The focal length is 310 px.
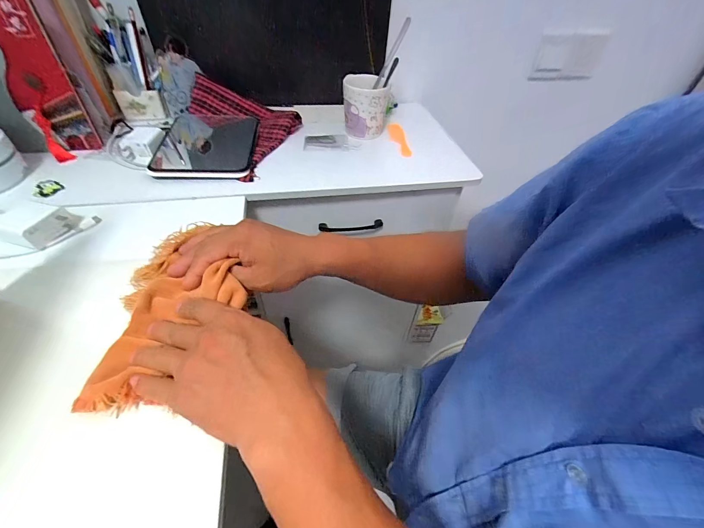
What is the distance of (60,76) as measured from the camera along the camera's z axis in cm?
46.3

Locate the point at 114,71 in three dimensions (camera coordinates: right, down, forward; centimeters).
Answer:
(-43.3, -35.1, 57.6)

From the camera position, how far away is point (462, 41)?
24.23 inches

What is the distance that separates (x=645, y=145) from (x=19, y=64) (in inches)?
29.14

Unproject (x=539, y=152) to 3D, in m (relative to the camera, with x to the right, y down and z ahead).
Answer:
(0.580, -0.345, 0.972)

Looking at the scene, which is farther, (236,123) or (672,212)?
(236,123)

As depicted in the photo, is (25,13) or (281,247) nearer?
(281,247)

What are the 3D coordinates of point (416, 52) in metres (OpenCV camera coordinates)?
(0.122, -0.402, 0.598)

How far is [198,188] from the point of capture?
474 millimetres

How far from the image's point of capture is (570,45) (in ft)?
2.293

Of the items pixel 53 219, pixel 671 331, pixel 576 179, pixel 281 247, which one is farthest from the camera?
pixel 53 219

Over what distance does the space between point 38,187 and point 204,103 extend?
0.315m

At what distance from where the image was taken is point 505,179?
1.052 meters

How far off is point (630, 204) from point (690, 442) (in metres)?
0.140

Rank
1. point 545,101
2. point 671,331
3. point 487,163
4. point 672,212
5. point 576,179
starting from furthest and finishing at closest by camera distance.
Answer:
point 487,163
point 545,101
point 576,179
point 672,212
point 671,331

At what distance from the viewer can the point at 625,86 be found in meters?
0.847

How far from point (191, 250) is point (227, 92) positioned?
1.391 ft

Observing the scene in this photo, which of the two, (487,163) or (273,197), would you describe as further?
(487,163)

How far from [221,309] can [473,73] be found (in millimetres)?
763

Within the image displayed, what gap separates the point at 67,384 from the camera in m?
0.387

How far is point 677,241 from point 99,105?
0.785 meters

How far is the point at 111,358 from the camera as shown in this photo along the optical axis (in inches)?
10.94

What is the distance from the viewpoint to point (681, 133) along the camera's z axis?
8.03 inches
